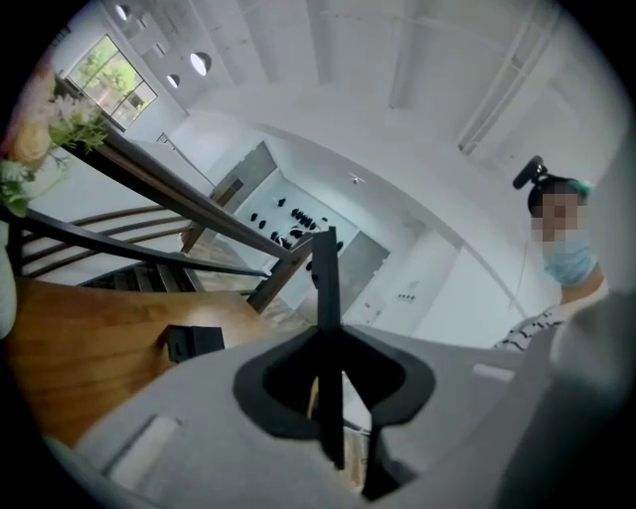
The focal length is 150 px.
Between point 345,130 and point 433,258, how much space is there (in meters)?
2.279

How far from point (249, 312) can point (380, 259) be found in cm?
350.9

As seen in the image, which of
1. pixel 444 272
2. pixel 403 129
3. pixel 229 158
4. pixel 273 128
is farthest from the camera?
pixel 229 158

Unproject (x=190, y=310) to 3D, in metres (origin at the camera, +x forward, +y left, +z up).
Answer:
(0.391, 0.458, -0.192)

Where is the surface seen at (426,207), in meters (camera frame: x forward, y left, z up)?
(1.412, -1.101, 0.511)

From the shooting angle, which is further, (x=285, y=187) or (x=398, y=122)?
(x=285, y=187)

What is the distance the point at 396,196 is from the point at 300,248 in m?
1.284

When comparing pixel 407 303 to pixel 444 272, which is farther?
pixel 407 303

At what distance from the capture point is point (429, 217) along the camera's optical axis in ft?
4.895

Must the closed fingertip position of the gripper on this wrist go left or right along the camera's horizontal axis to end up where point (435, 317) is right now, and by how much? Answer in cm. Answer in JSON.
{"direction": "right", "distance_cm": 107.6}

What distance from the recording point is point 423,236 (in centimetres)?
315.1

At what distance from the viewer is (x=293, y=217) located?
4061 mm

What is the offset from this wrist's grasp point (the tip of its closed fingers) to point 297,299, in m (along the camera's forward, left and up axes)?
(3.484, 0.691, -1.074)

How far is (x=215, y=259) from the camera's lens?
99.11 inches

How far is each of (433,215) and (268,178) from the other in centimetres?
419.8

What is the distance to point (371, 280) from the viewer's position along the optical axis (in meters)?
3.564

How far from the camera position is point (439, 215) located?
1.377 metres

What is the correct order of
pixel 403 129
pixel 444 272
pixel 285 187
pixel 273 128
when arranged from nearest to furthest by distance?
pixel 444 272 → pixel 403 129 → pixel 273 128 → pixel 285 187

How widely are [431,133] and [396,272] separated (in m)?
2.903

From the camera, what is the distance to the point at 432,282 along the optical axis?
157.9 cm

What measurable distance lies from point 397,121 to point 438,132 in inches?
27.84

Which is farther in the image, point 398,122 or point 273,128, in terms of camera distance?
point 273,128

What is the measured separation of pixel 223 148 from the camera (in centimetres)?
245.0

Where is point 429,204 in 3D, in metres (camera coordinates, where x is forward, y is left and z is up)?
(1.414, -1.148, 0.551)

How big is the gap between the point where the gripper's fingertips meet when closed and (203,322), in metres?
0.537

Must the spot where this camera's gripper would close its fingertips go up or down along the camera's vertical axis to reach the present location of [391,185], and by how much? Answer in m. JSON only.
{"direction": "up", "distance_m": 0.846}

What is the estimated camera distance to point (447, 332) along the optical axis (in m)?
1.124
